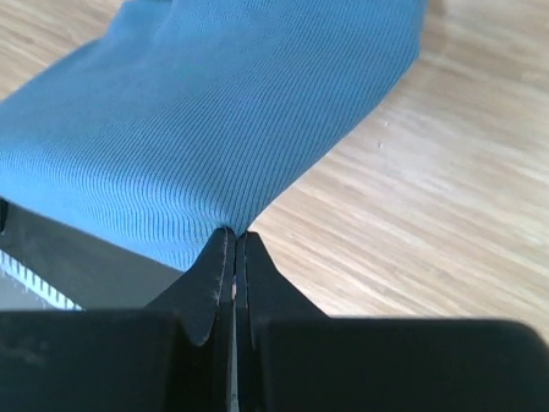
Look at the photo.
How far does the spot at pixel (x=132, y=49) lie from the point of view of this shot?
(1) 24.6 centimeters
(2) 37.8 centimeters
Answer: (1)
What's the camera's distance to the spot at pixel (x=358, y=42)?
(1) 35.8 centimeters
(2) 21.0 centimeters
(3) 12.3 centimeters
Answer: (2)
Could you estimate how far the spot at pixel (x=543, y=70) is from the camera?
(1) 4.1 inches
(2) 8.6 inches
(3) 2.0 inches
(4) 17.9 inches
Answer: (2)
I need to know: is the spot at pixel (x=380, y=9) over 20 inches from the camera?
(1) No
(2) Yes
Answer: (1)
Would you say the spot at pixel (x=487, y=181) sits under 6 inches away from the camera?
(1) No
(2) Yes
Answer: (1)
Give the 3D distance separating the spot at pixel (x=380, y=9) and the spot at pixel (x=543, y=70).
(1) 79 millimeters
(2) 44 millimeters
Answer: (1)
